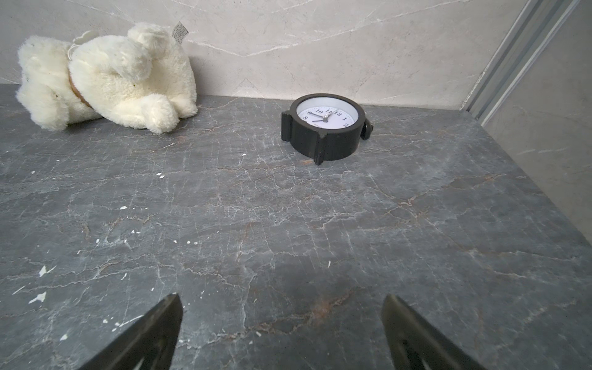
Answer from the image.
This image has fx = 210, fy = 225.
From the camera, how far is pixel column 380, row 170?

27.2 centimeters

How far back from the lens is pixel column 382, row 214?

22.7 centimeters

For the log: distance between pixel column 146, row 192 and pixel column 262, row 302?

18.1 centimeters

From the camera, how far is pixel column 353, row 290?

17.6 centimeters

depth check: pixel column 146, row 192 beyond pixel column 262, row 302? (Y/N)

Y

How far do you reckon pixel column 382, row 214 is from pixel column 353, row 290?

8.9 centimeters

